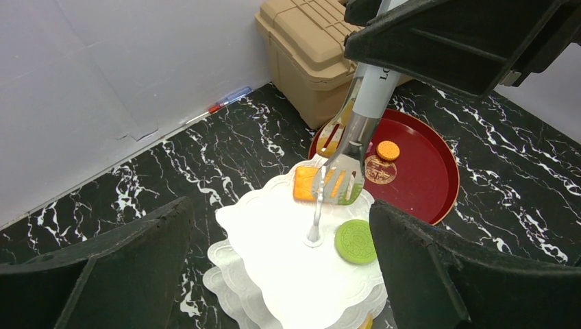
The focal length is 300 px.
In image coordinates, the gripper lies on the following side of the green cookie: left.
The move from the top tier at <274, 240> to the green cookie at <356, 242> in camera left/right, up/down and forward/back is 8 cm to the right, 0 cm down and 1 cm back.
